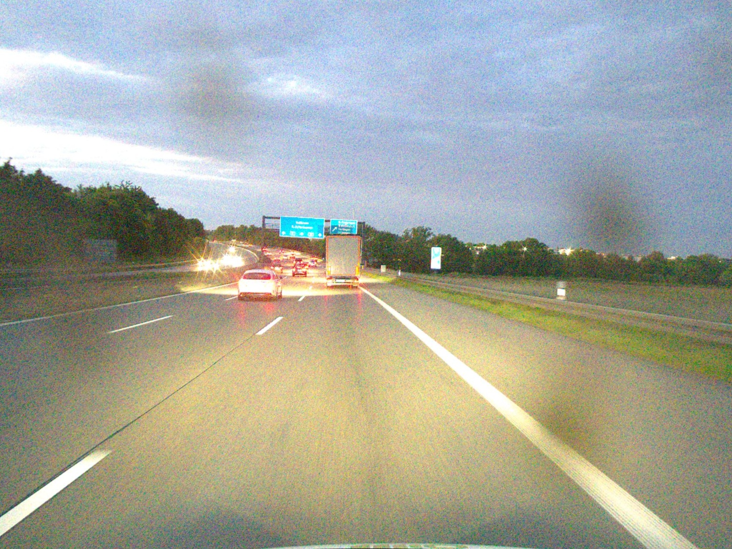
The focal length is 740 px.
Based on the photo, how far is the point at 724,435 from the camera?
7.03m

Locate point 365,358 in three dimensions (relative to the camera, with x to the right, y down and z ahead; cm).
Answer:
(0, 141, 1298)

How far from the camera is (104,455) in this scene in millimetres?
6132

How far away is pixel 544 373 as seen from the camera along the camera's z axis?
36.8ft

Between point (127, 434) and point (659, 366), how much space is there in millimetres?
8802

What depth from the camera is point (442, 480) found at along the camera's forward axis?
549cm

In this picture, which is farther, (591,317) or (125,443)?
(591,317)

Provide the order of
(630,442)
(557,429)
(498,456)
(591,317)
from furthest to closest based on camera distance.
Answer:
1. (591,317)
2. (557,429)
3. (630,442)
4. (498,456)

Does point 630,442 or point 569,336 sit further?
point 569,336

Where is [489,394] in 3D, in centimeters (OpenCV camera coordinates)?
(156, 144, 930)

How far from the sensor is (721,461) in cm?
607

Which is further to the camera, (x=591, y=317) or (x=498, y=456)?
(x=591, y=317)

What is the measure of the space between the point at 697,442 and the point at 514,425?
167cm

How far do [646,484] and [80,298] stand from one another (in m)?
25.2

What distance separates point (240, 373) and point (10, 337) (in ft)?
26.5

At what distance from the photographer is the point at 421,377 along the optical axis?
10.8m

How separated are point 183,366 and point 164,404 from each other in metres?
3.37

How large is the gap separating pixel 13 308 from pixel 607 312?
654 inches

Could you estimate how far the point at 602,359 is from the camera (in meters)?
13.1

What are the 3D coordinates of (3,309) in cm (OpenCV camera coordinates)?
(-1033, 95, 2109)

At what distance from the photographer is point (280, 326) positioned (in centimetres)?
1965

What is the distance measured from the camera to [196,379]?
1016cm

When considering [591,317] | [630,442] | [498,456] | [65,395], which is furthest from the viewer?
[591,317]
